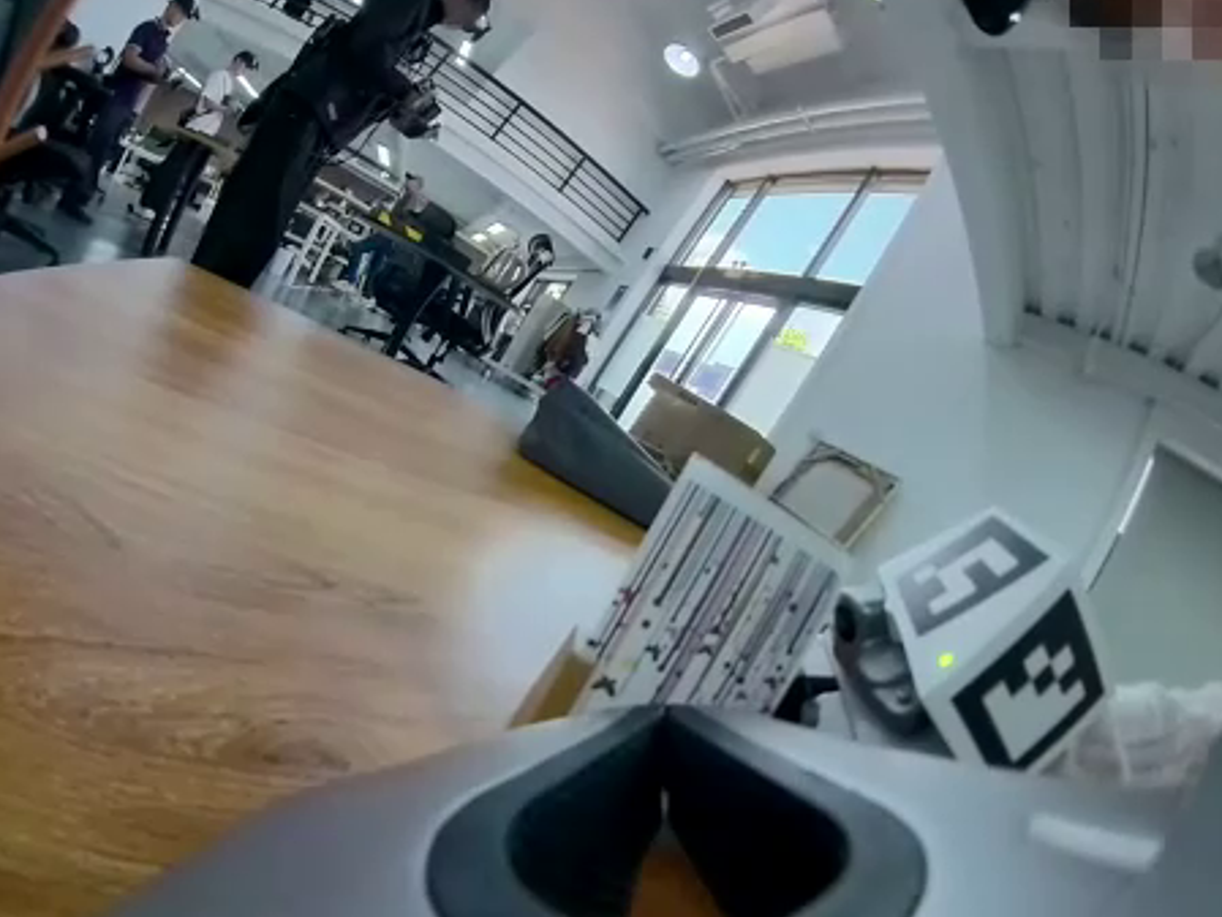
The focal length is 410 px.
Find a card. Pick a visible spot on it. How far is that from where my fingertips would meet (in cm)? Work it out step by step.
Where the fingertips would meet: pixel (679, 692), depth ≈ 11.0 cm
Card: pixel (711, 597), depth ≈ 16.1 cm
Ahead = object depth − fingertip depth = 16.1 − 11.0 = 5.1 cm
Right of the fingertips ≈ 1.6 cm
Down from the fingertips ≈ -1.6 cm
Straight-line distance = √(ahead² + right² + down²) = √(5.1² + 1.6² + (-1.6)²) = 5.6 cm
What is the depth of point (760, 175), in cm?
456.4
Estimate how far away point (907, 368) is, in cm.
254.5
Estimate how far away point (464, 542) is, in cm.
28.4
